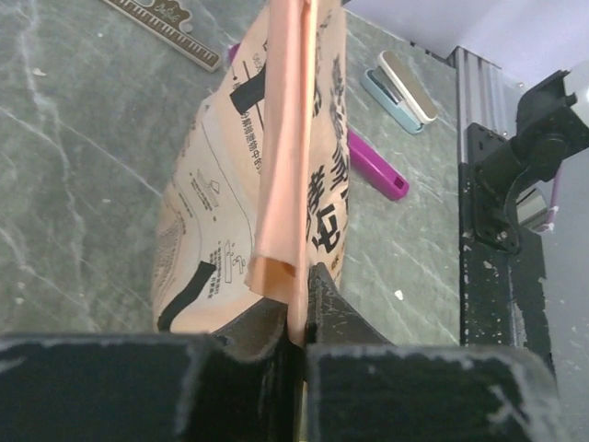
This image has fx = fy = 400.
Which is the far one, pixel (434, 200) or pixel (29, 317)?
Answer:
Pixel (434, 200)
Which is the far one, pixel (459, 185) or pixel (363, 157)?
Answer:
Pixel (459, 185)
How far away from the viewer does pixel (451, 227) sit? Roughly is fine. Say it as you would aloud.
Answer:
Eighteen inches
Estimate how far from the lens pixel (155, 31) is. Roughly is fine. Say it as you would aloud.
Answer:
Seventeen inches
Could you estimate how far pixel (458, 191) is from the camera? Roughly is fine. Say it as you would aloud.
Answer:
Nineteen inches
